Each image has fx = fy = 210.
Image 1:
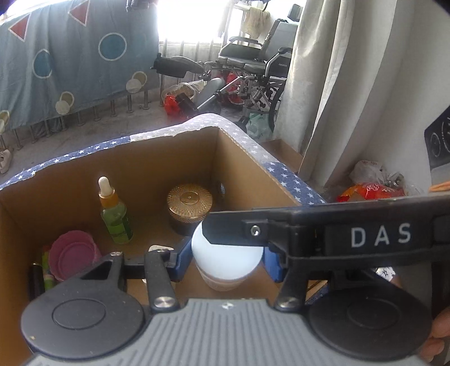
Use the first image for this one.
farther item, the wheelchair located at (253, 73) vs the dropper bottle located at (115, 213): the wheelchair
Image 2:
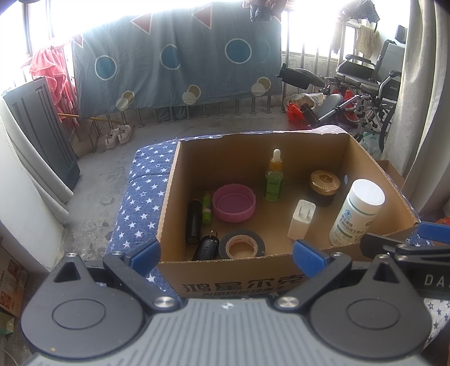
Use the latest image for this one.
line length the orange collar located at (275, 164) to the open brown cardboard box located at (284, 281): 18.1cm
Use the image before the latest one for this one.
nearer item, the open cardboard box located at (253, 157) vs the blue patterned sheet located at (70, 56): the open cardboard box
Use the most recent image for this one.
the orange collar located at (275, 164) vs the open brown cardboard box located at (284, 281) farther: the orange collar
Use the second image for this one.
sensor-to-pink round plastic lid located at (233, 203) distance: 35.5cm
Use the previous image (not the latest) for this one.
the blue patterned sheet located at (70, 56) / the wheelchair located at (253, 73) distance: 127.6cm
